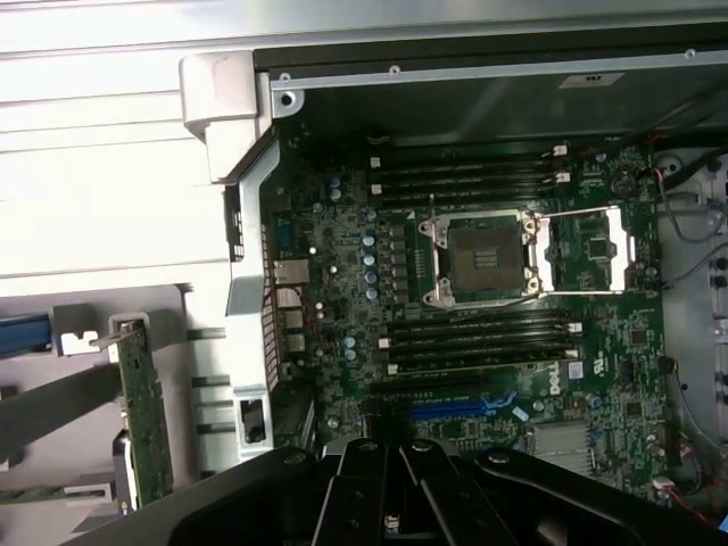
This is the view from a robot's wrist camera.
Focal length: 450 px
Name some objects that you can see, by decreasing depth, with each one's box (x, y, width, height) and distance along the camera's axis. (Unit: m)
1. green computer motherboard: [263, 141, 410, 356]; 0.354 m
2. blue plastic part: [411, 391, 105, 29]; 0.350 m
3. blue plastic part: [275, 224, 18, 27]; 0.343 m

